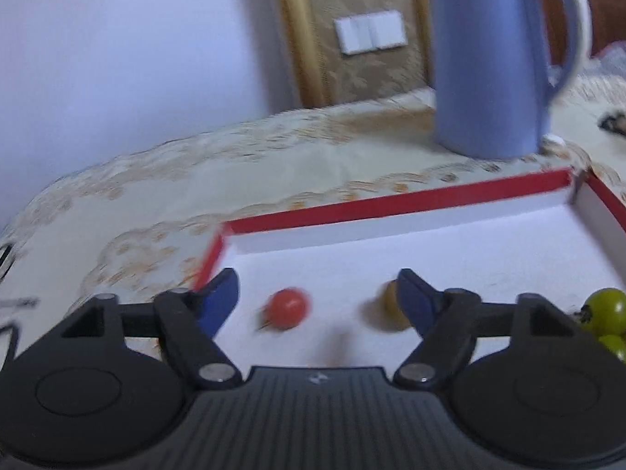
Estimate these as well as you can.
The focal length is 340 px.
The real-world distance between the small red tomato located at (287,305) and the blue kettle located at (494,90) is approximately 11.1 inches.
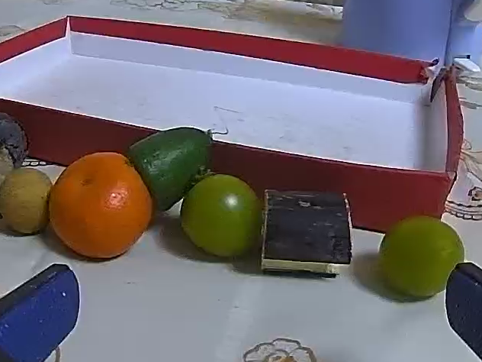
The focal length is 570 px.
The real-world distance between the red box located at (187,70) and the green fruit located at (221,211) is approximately 9.6 inches.
